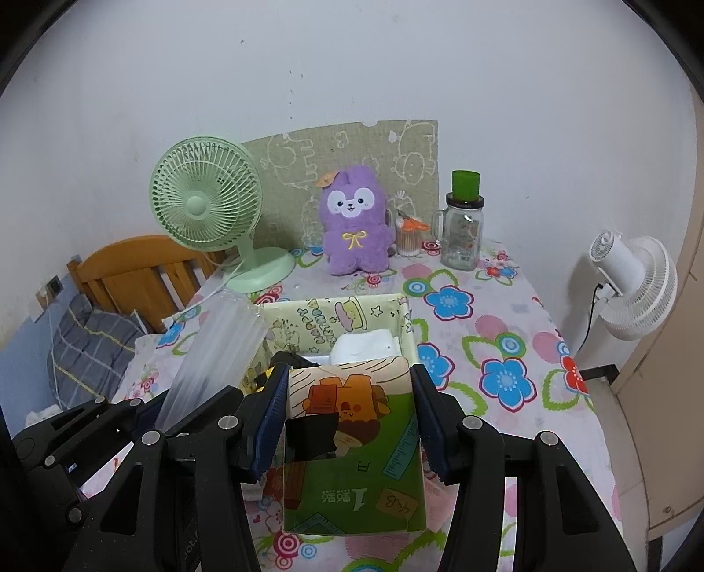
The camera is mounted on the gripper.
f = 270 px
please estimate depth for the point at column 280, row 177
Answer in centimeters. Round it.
56
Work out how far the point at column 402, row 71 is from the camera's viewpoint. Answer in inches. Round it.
15
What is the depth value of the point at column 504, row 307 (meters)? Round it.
0.40
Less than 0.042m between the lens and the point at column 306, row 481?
no
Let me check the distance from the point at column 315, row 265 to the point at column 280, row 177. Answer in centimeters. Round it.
22
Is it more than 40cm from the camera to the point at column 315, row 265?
yes
